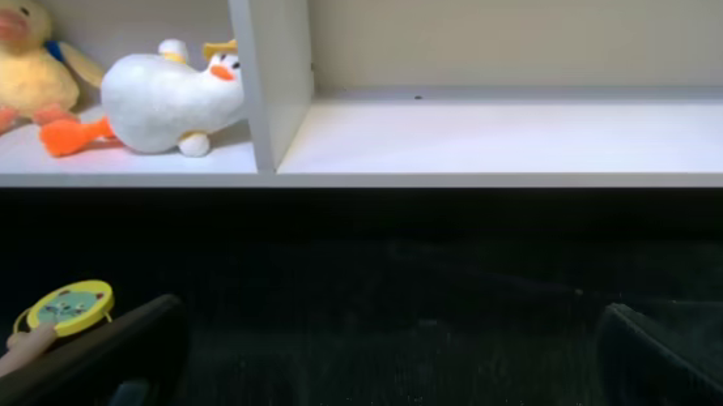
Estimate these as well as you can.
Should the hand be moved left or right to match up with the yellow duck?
left
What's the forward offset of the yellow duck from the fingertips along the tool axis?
0.295 m
